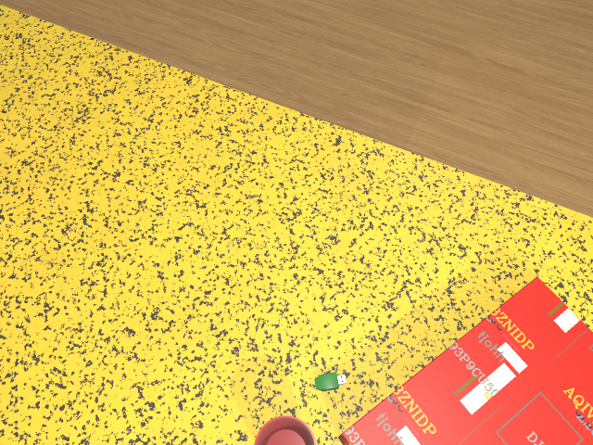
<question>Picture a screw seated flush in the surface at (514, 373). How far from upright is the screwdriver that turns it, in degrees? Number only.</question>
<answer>0</answer>
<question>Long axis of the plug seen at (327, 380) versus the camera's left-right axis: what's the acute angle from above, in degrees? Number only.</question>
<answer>10</answer>
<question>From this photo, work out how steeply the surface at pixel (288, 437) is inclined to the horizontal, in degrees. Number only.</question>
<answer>0</answer>
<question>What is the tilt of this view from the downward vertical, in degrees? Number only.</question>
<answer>28</answer>
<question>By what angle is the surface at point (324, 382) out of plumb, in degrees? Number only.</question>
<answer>87</answer>
